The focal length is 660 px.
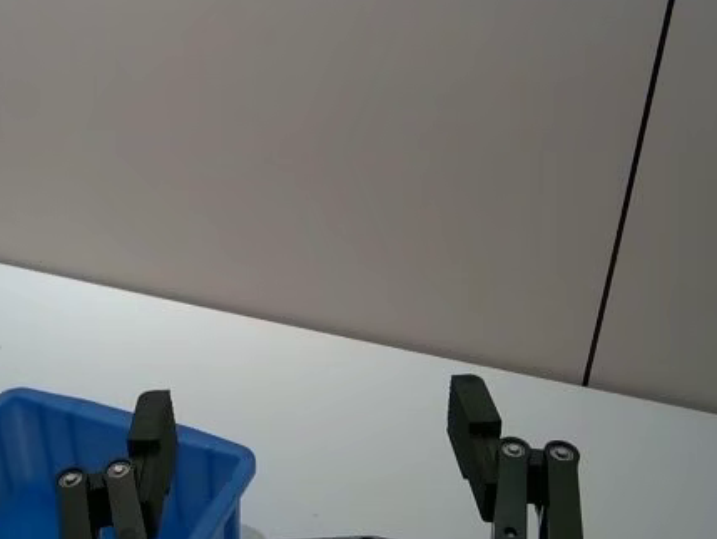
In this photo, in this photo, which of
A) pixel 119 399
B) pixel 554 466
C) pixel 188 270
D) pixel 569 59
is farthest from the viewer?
pixel 188 270

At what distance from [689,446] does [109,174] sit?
552 mm

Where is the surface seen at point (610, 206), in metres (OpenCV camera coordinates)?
(0.190, -0.048, 0.516)

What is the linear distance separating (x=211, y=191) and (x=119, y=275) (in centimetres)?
15.5

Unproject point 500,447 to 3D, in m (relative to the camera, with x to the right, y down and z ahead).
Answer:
(0.031, 0.039, 0.151)

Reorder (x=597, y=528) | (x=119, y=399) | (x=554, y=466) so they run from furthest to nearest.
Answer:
(x=119, y=399) → (x=597, y=528) → (x=554, y=466)

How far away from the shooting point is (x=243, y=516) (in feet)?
1.42

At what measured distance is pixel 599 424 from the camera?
535mm

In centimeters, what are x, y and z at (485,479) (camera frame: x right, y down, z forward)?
(2.7, 4.5, 14.8)

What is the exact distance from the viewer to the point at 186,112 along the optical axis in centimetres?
58.1

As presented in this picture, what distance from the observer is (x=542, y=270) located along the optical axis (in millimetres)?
553

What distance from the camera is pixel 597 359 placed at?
0.57 meters

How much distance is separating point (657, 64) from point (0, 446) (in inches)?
20.00

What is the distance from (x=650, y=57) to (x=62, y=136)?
1.708 feet

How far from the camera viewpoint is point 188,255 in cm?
64.5

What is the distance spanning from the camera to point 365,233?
0.58m

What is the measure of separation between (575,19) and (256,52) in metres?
0.25

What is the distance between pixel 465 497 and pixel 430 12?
0.35 meters

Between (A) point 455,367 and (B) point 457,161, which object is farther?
(A) point 455,367

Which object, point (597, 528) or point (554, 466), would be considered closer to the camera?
point (554, 466)

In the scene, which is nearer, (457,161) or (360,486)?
(360,486)

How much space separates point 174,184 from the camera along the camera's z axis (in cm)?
61.6

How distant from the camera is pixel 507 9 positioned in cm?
47.8
